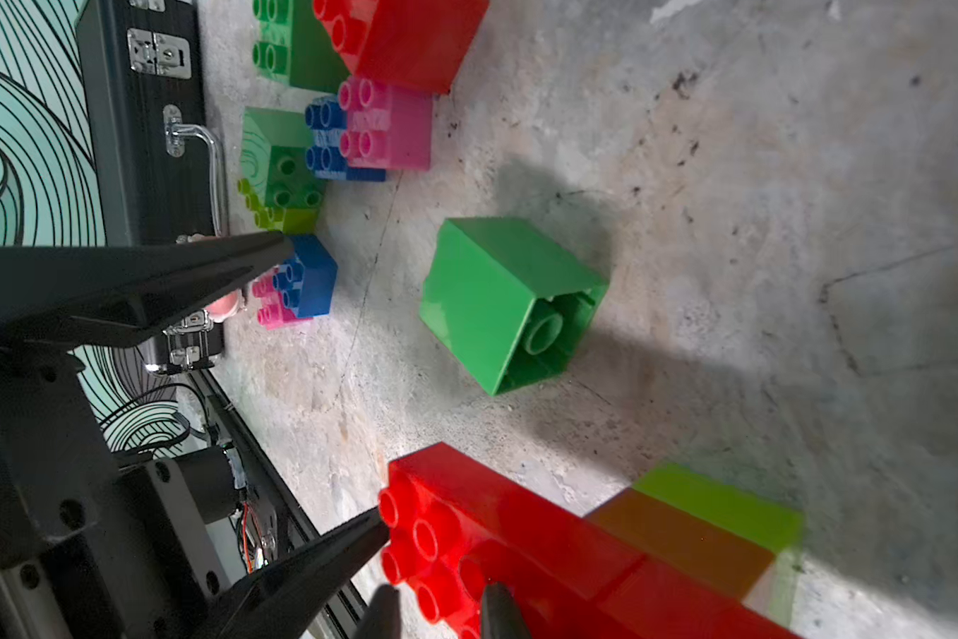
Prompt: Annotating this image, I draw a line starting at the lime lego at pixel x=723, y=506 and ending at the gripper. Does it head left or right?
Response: left

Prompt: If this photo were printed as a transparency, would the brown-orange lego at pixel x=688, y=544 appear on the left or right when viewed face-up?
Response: right

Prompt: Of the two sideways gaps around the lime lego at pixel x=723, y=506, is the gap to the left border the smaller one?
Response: no

